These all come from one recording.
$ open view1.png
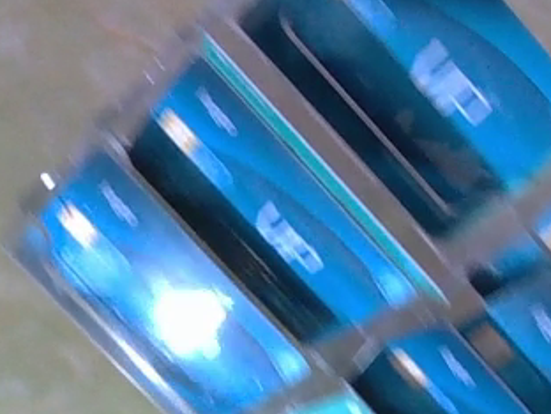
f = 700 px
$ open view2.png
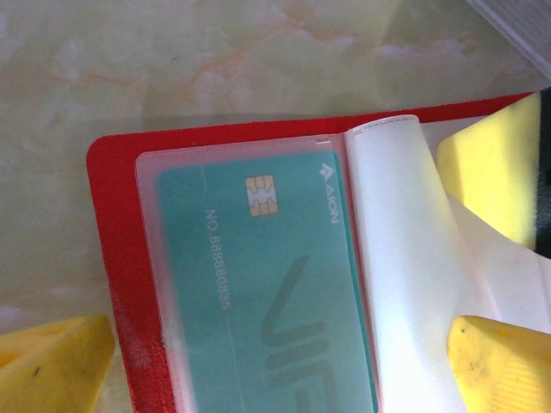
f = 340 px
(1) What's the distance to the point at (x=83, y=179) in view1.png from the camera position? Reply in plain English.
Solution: I'd say 0.197 metres.
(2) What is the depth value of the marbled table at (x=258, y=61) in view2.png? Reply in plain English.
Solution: Estimated at 0.110 metres.
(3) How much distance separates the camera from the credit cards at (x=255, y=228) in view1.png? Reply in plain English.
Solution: The depth is 0.203 metres.
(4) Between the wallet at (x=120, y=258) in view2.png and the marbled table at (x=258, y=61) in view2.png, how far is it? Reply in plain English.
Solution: About 0.074 metres, straight-line.
